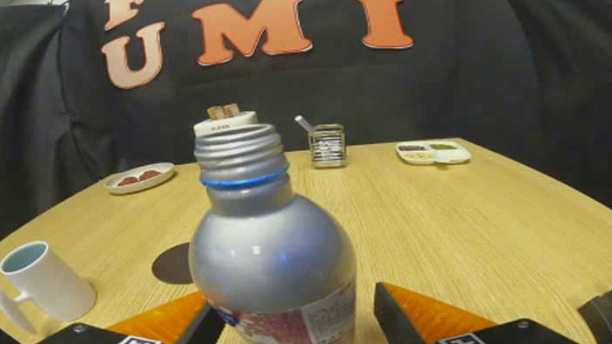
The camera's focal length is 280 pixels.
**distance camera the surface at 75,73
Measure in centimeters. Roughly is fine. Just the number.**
76

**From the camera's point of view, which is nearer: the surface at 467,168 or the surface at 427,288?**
surface at 427,288

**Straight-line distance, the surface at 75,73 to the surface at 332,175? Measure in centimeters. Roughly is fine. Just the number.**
109

